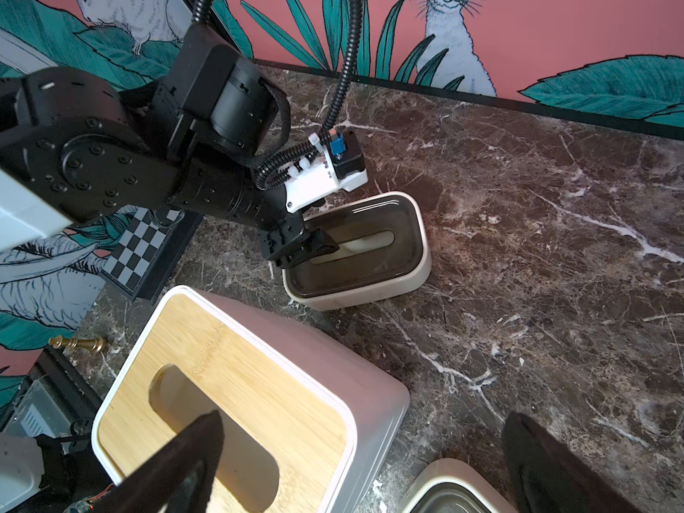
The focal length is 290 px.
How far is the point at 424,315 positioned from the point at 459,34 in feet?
1.220

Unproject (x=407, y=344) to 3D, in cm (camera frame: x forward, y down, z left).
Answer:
(38.4, 11.3, -9.0)

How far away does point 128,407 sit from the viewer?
0.698ft

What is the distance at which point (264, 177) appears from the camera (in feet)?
0.842

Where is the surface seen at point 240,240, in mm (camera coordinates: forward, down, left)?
(543, -27, 186)

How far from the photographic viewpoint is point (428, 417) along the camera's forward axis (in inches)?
13.73

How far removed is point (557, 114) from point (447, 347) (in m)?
0.356

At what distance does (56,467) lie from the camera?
41.0 cm

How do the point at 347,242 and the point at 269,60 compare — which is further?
the point at 269,60

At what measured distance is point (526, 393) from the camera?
32.0 centimetres

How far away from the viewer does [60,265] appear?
60.7 cm

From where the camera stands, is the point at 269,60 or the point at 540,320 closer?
the point at 540,320

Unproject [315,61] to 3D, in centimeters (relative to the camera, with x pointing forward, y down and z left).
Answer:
(61.0, -37.5, 5.2)

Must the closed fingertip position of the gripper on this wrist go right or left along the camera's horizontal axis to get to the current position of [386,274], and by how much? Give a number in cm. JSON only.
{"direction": "right", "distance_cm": 4.9}

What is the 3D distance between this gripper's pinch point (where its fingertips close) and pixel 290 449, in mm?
92

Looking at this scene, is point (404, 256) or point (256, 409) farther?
point (404, 256)

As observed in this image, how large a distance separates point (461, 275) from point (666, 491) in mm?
276

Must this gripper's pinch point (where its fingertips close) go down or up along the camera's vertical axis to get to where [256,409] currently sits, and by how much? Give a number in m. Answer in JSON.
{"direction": "down", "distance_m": 0.034}

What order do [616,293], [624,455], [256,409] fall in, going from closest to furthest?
[256,409], [624,455], [616,293]

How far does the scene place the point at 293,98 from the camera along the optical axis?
607mm

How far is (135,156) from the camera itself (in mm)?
192

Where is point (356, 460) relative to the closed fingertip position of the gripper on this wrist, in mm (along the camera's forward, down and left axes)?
(66, 55, -2)

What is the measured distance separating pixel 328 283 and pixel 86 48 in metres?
0.585

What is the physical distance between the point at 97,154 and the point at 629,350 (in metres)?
0.502

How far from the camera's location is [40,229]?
0.595ft

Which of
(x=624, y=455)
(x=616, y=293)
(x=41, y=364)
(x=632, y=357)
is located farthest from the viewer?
(x=41, y=364)

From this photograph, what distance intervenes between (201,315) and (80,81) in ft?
0.498
